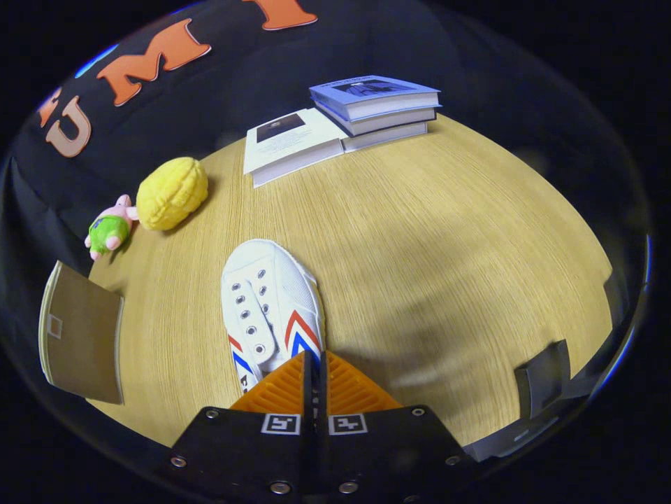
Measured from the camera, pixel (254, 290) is 7.1 inches away.
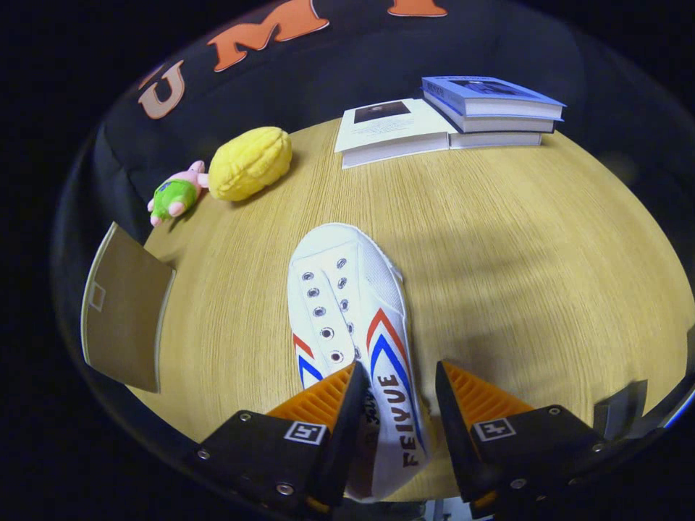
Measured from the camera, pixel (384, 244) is 8.9 inches away.
